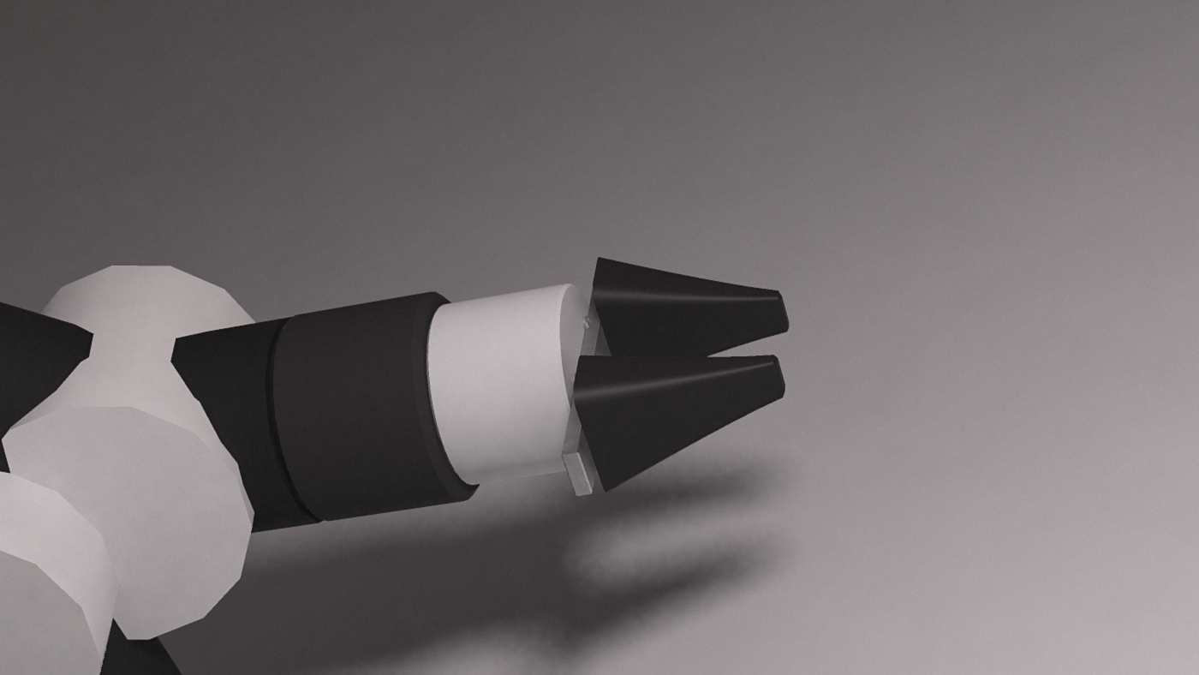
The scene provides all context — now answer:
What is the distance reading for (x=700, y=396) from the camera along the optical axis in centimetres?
73.4

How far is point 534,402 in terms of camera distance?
74.4 centimetres

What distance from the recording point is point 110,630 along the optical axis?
0.781 meters

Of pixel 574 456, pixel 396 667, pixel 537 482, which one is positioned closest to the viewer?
pixel 574 456

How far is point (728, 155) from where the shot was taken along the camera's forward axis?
1191 mm

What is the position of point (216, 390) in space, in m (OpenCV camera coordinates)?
(-0.132, 0.018, 0.767)

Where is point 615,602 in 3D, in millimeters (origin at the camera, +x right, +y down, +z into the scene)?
(6, 106, 887)

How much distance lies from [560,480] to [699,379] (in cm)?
26.1

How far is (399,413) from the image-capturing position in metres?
0.749

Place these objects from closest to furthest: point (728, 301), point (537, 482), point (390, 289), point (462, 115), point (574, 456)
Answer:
1. point (574, 456)
2. point (728, 301)
3. point (537, 482)
4. point (390, 289)
5. point (462, 115)

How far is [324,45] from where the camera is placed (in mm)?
1627

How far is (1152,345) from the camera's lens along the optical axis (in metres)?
0.885

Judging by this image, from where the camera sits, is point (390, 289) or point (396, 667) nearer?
point (396, 667)

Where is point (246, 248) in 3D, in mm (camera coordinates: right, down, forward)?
(-216, -54, 1359)

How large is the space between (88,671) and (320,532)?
292mm

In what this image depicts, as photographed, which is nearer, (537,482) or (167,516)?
(167,516)

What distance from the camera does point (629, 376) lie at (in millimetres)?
732

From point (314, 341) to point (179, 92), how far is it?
0.953 meters

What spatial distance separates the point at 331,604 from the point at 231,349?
0.228m

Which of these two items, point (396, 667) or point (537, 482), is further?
point (537, 482)

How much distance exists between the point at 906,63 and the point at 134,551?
0.580 m

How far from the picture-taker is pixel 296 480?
76.4 cm

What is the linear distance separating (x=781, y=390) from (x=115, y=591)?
0.241 meters
